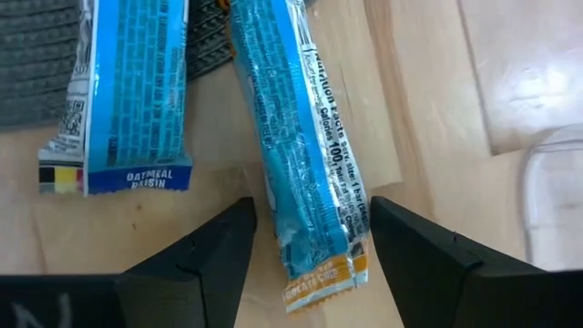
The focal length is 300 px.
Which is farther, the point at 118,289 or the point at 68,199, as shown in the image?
the point at 68,199

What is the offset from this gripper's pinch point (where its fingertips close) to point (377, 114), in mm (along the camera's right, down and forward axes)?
(23, -38, 6)

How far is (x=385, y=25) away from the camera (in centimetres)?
11.7

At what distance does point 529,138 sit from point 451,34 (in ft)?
0.190

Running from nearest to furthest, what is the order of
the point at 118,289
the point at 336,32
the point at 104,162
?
1. the point at 118,289
2. the point at 104,162
3. the point at 336,32

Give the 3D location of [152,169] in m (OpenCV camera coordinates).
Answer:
(-0.044, 0.002, 0.093)

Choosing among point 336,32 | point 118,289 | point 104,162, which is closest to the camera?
point 118,289

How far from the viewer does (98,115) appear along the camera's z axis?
0.079 m

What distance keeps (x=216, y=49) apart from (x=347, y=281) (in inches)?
3.60

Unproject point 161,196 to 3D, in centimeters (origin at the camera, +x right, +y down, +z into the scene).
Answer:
(-4.3, 1.1, 9.9)

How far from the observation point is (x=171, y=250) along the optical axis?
6.6 cm

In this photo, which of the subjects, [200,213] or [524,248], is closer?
[200,213]

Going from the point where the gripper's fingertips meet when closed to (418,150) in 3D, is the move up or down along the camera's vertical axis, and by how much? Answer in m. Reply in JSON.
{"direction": "up", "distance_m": 0.024}

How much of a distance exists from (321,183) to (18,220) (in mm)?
94

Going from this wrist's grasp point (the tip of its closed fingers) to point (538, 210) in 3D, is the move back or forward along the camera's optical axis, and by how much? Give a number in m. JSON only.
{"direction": "forward", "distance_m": 0.021}

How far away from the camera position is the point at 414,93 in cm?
11.9

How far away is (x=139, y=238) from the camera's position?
97 millimetres

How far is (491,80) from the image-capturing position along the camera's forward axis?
0.413 ft

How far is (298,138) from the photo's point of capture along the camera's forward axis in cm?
9.1

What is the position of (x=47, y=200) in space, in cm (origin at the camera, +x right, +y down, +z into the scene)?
(-7.6, 1.2, 9.2)

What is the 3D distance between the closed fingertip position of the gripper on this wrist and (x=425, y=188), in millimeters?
45

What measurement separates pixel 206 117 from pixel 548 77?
0.492ft

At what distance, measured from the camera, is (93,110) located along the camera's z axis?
0.079 metres

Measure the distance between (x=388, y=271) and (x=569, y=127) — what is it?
117mm

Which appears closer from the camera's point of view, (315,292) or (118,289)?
(118,289)

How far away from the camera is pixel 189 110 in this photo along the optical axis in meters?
0.101

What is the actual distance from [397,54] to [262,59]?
0.060m
